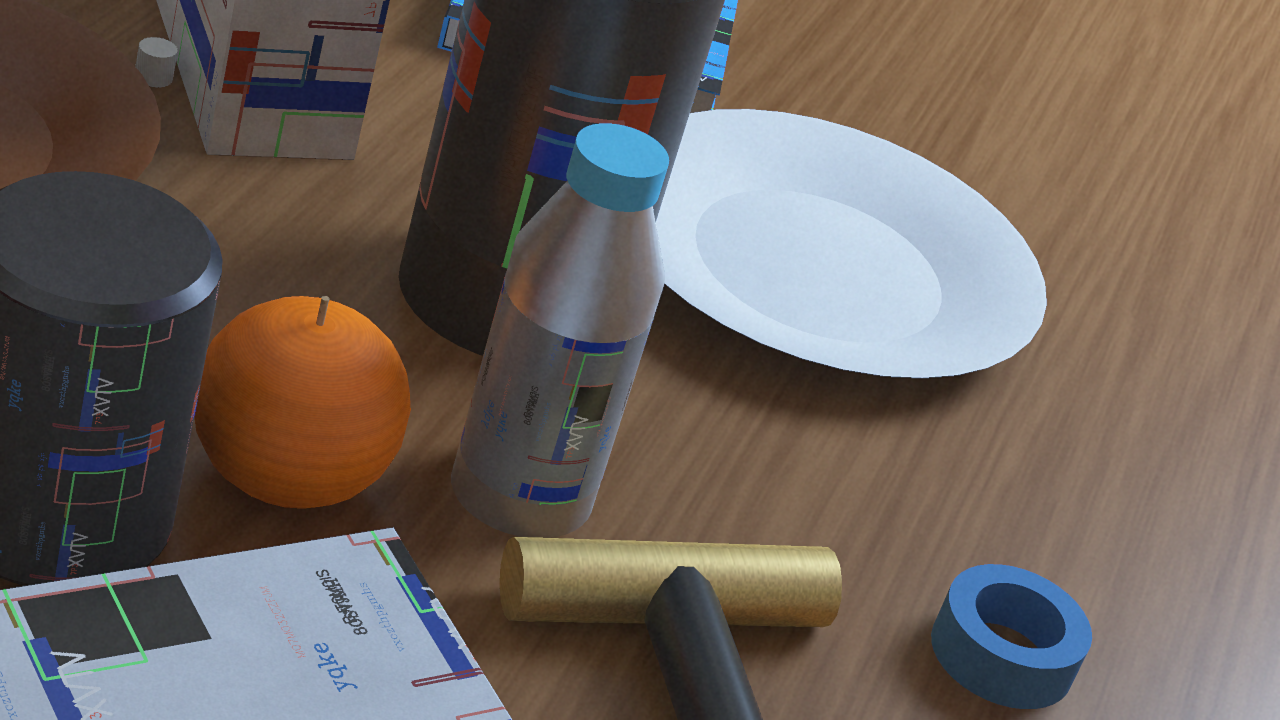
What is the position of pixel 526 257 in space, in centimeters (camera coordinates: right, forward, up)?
(-3.6, 79.0, 3.2)

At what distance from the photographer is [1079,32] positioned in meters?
1.263

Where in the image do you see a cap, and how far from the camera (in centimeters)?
[156,61], 99.5 centimeters

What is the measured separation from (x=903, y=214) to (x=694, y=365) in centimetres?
15.9

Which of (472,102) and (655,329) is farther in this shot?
(655,329)

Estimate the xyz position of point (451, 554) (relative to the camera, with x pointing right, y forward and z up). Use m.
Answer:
(-0.062, 0.822, -0.064)

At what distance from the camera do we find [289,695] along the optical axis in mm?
673

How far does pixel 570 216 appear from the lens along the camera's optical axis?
0.780 m

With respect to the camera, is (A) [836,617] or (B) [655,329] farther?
(B) [655,329]

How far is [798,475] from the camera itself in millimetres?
905

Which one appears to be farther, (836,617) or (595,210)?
(836,617)

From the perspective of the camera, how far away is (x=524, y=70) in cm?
84.9

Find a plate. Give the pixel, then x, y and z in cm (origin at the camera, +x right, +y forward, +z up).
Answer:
(843, 248), at (8.4, 103.1, 4.6)

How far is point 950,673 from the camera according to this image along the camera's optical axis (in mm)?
838

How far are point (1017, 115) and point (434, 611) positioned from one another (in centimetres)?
54.9

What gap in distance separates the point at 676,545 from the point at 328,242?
0.213 m

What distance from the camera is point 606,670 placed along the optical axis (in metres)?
0.797

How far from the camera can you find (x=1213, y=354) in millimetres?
1046

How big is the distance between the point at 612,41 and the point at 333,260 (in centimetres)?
16.3
